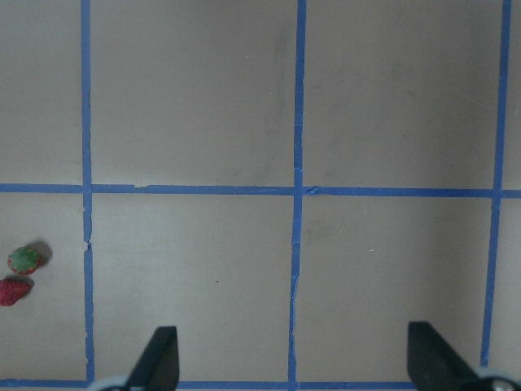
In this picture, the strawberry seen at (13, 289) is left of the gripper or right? Easy: left.
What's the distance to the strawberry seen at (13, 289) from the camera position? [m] Close to 0.423 m.
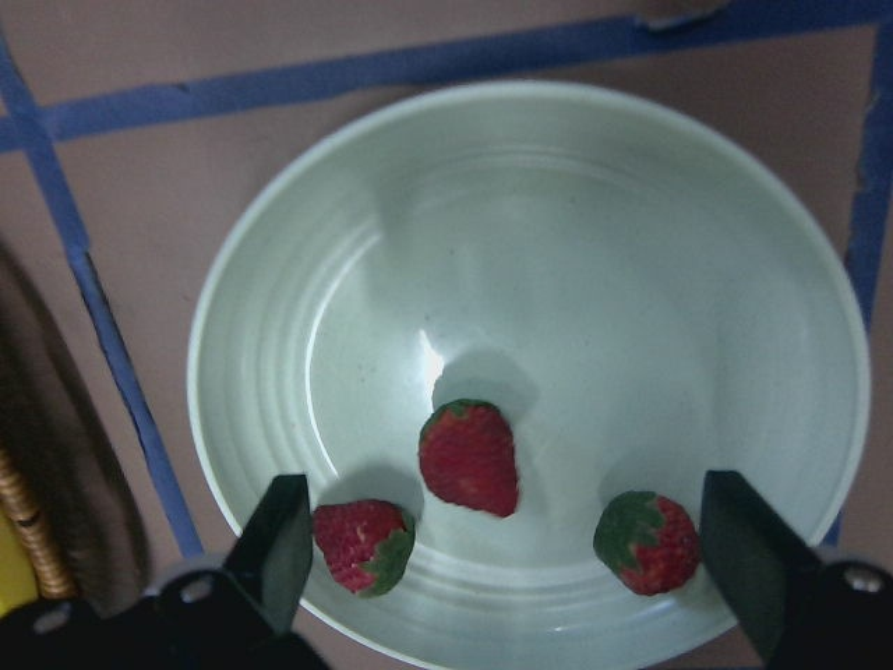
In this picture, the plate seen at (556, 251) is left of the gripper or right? Easy: right.
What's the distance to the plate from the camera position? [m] Close to 0.185 m.
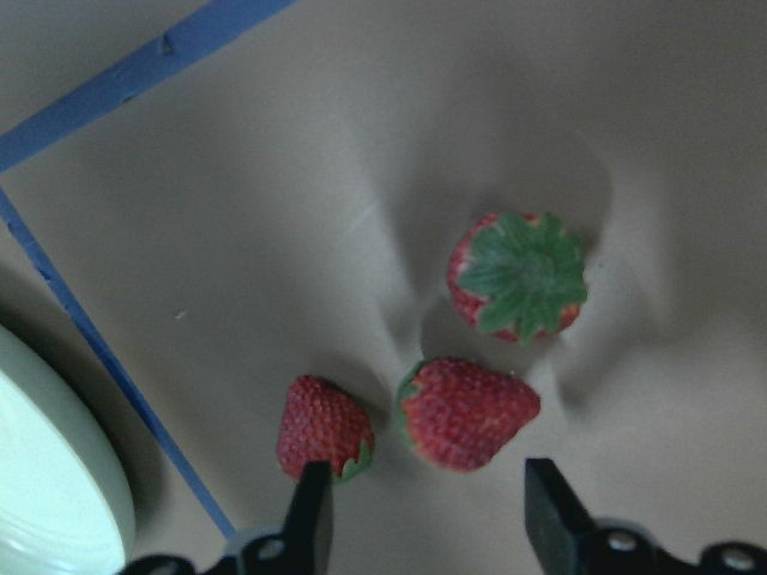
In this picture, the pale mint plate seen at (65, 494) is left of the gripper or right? Easy: left.
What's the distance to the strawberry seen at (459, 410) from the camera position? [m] Close to 0.145 m.
